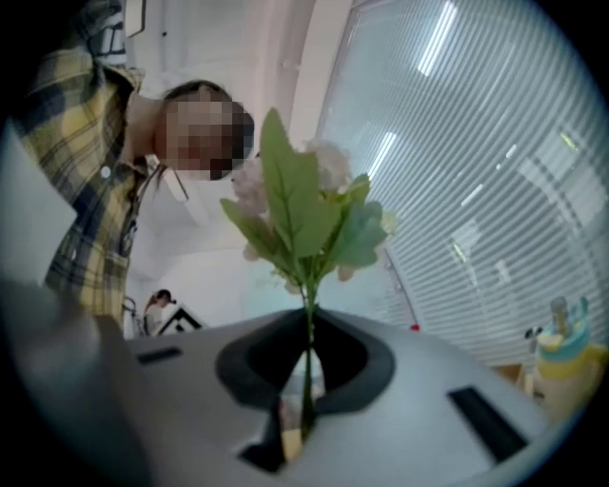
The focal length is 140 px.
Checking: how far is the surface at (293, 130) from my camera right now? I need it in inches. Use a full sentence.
From where the picture was taken, the surface at (293, 130) is about 66.8 in away.
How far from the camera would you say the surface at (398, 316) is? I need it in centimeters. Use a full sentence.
The surface at (398, 316) lies at roughly 49.8 cm from the camera.
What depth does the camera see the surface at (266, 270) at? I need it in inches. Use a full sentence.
In this image, the depth of the surface at (266, 270) is roughly 102.4 in.
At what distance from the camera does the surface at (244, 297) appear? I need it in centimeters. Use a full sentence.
In this image, the depth of the surface at (244, 297) is roughly 227.8 cm.
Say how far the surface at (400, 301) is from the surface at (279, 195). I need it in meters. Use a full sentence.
distance from the surface at (400, 301) to the surface at (279, 195) is roughly 0.622 m
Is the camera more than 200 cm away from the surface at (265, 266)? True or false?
true
